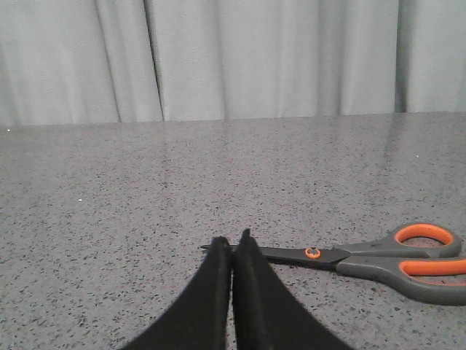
Prompt: how far forward must the claw go to be level with the scissors at (392, 262)
Answer in m.
Response: 0.100 meters.

Prompt: If the gripper were to line up with the scissors at (392, 262), would it shift left or right?
Response: Right.

